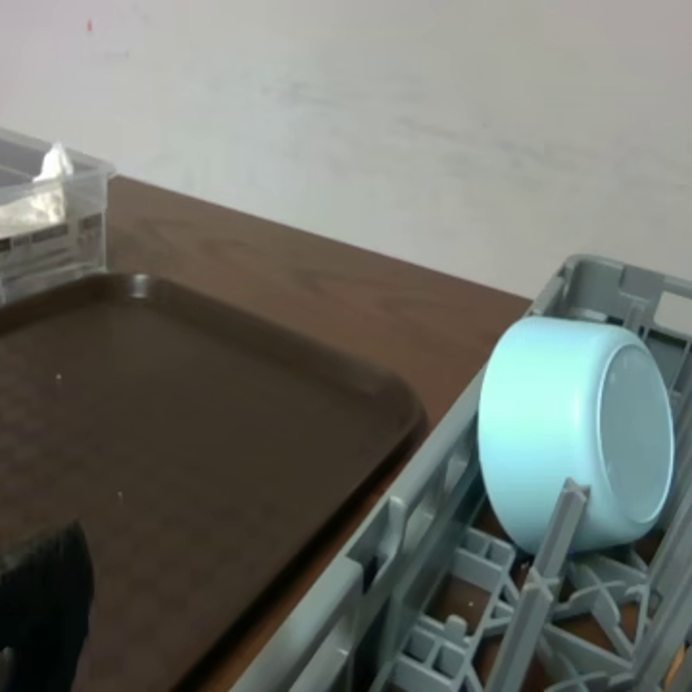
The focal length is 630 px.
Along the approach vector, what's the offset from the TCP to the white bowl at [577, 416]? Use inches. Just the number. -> 6
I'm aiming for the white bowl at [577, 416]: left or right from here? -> right
